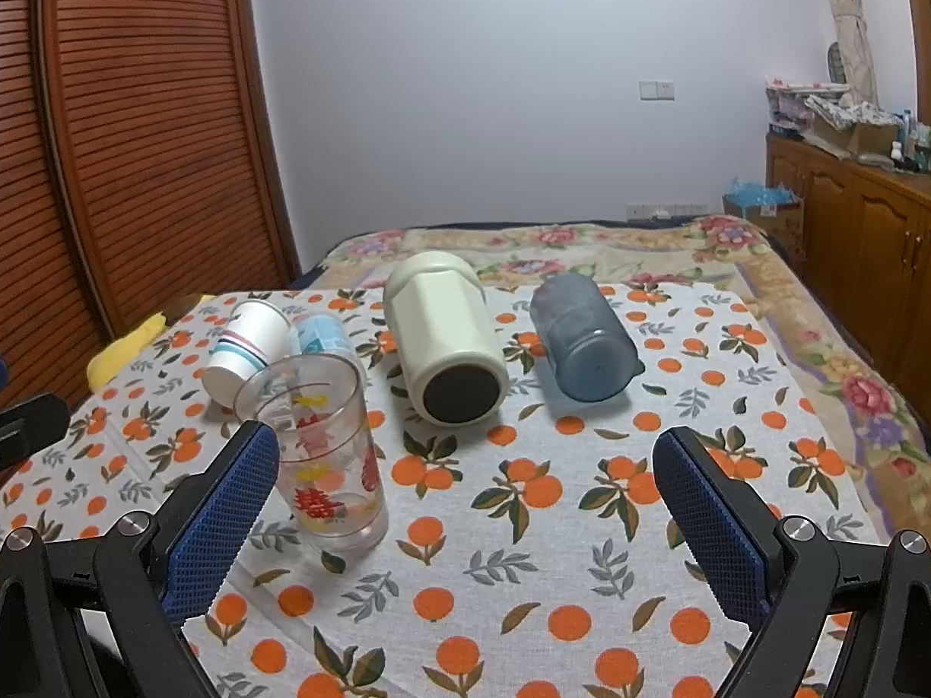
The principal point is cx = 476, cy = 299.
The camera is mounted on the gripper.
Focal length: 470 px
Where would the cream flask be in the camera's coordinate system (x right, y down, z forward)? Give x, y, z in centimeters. [-1.5, 3.6, 30.2]
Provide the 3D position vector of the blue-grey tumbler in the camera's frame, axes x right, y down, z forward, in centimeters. [8.0, 3.8, 31.4]
